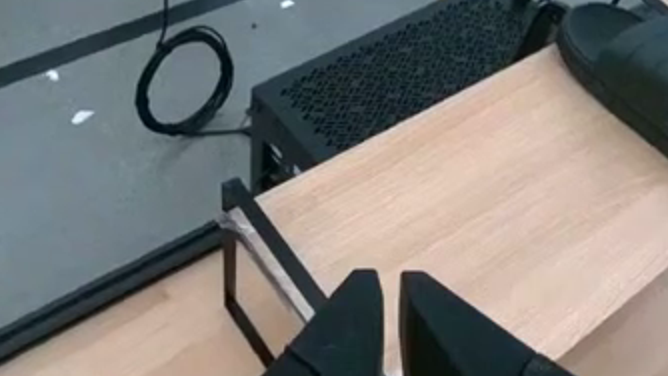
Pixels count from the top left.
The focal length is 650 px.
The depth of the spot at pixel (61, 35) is 187 cm.
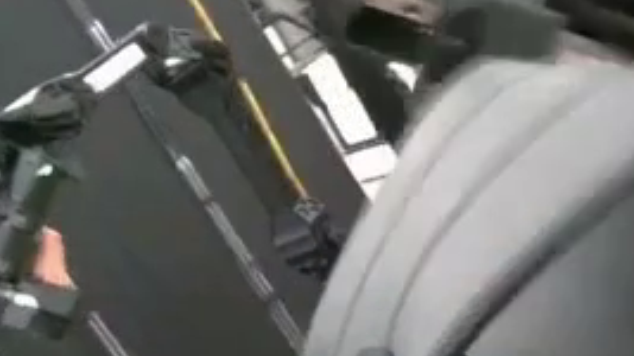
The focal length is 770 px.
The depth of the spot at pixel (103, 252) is 240 cm.
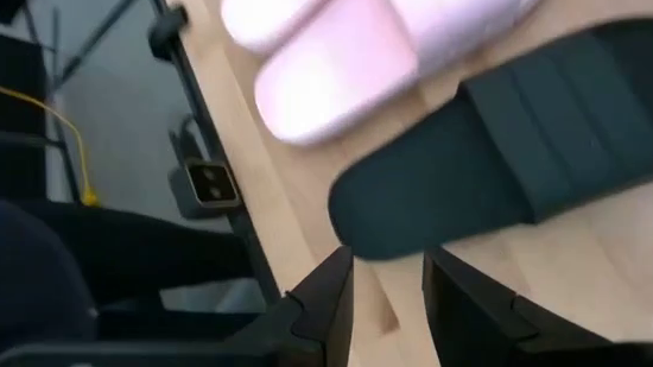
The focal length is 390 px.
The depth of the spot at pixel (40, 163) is 198 cm.
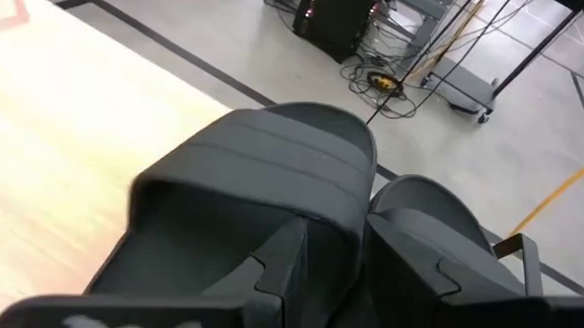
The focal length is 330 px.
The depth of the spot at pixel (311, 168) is 12 cm.
